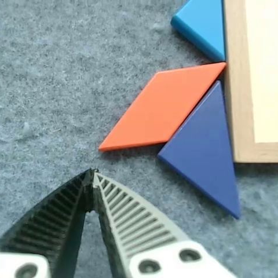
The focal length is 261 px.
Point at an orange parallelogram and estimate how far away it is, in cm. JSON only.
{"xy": [165, 109], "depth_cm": 12.6}
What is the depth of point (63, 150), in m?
0.14
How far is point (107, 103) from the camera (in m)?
0.14
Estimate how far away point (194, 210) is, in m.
0.13
